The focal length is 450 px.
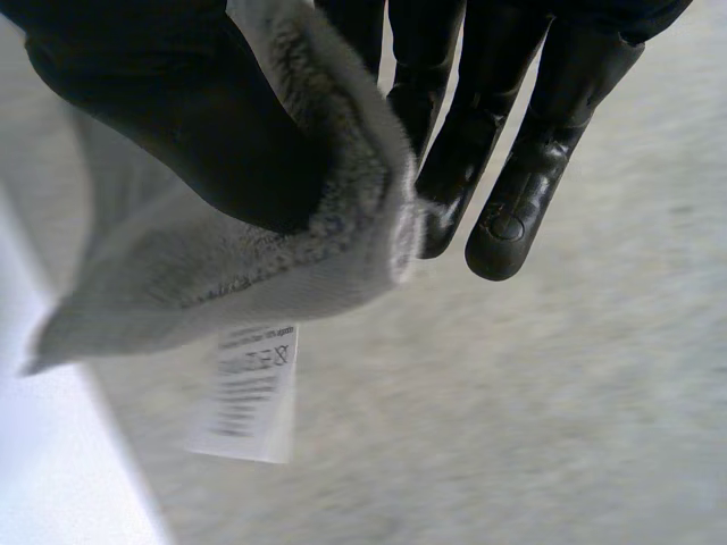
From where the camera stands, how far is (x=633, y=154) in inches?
25.26

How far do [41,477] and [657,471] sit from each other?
822mm

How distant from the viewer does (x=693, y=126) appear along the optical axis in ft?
2.147

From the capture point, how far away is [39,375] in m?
0.531

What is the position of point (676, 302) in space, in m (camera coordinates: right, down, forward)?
(0.475, 0.051, 0.664)

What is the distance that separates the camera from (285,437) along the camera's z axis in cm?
59.6

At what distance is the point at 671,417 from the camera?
2.204 feet

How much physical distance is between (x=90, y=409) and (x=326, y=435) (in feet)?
0.991

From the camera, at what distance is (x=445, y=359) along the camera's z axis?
623mm

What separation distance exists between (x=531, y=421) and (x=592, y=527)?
193mm

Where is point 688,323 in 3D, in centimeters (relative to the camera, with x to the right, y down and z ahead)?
(49.8, 8.2, 66.9)

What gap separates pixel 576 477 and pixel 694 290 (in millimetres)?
332

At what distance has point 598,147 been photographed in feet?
2.068

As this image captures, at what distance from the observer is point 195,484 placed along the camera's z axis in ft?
1.904

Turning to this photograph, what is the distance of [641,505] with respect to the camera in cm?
66.9

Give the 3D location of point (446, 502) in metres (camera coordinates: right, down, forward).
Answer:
(0.124, 0.331, 0.630)

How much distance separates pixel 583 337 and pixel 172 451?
0.588 m

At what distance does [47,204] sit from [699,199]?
0.897m
